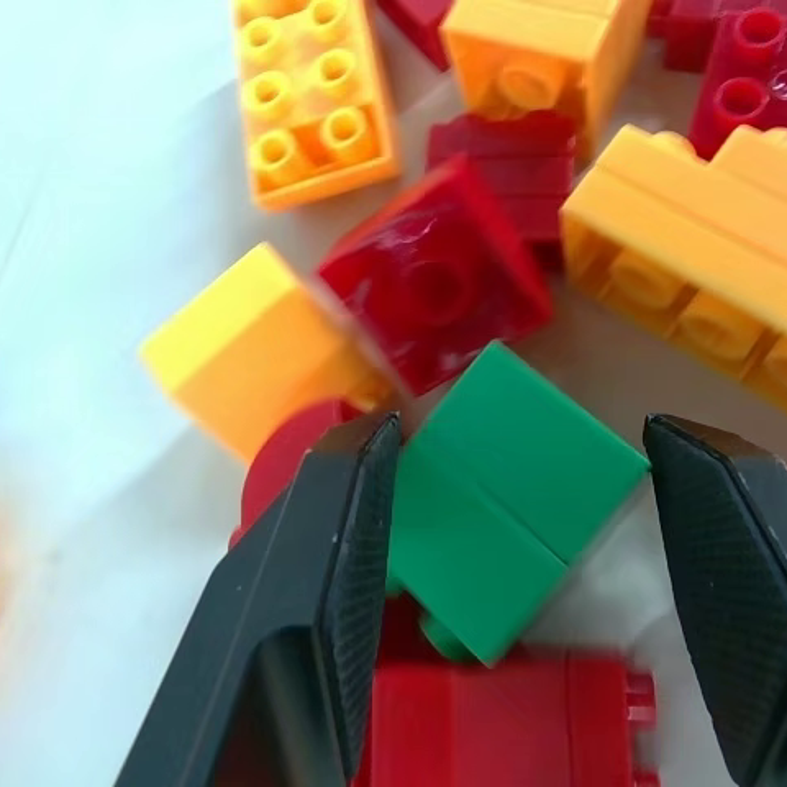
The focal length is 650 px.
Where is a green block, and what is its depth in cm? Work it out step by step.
Pixel: (530, 446)
Edges: (448, 394), (607, 518)
Size in the image = √((607 − 448)² + (518 − 394)²) = 202 px
Physical size ≈ 3.0 cm
Depth = focal length × physical size ÷ size in the image = 650 × 3.0 ÷ 202 = 9.7 cm
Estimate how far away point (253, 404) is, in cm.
11.4
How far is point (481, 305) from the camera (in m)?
0.110
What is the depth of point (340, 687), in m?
0.063
